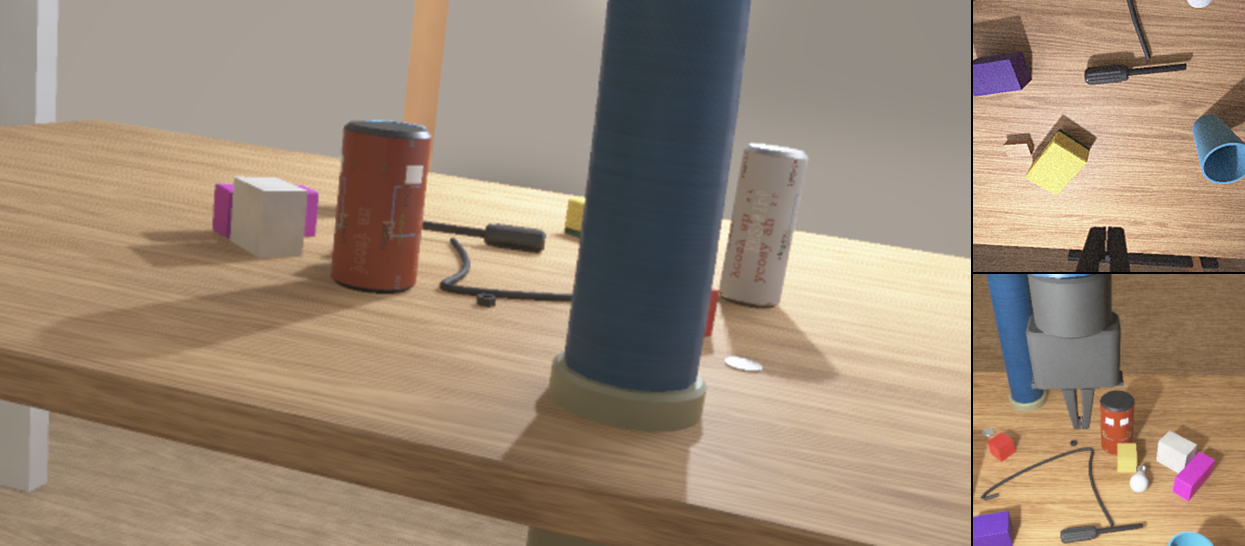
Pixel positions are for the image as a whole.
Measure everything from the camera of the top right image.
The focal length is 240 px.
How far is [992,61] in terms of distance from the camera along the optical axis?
11.94 inches

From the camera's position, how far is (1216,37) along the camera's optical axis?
0.308m

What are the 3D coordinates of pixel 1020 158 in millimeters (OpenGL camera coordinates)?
(-153, -39, -431)

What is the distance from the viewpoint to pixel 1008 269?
7.411 ft

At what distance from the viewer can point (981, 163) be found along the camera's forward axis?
442 mm

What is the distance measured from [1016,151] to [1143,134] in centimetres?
20.7

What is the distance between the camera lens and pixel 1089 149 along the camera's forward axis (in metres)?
0.406

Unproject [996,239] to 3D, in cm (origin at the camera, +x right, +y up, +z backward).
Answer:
(-25.3, -23.4, -55.8)

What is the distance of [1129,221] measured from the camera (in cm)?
50.3

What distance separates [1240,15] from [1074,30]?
0.206m

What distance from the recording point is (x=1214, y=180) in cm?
31.1

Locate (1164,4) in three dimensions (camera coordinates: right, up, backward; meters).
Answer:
(0.067, 0.158, -0.294)

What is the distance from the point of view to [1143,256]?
143.1cm

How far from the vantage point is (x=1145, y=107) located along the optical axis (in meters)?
0.365
